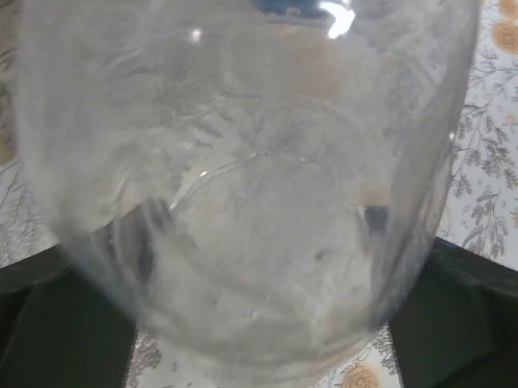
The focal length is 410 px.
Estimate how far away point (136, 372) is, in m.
0.27
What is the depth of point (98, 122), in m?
0.30
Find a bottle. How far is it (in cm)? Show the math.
Pixel: (244, 74)
Opposite edges: (20, 152), (450, 152)
Size in the image = 450 - 20 = 430 px
Physical size ≈ 35.1 cm
Distance from the camera = focal length · physical size / size in the image = 410 · 35.1 / 430 = 33.5 cm
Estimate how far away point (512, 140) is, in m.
0.38
